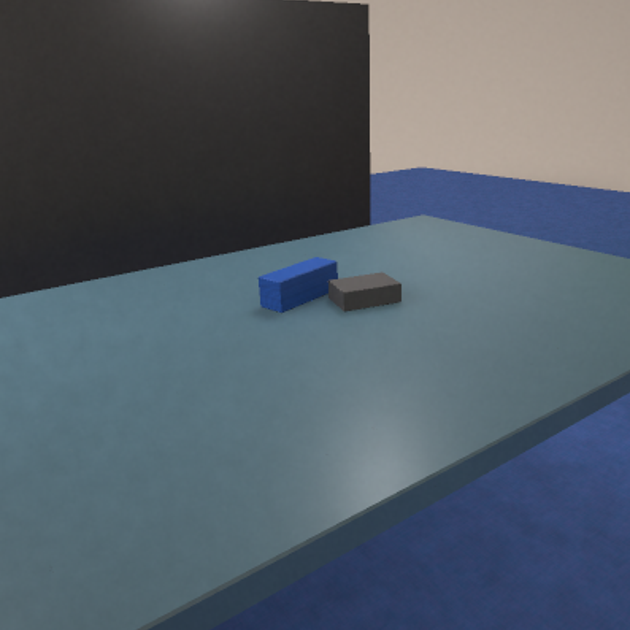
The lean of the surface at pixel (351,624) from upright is 90 degrees.
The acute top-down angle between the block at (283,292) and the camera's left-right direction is 48 degrees.
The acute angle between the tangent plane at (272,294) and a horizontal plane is 90 degrees.
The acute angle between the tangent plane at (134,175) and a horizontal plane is 90 degrees.
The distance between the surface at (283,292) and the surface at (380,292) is 13 cm.
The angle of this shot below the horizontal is 21 degrees.
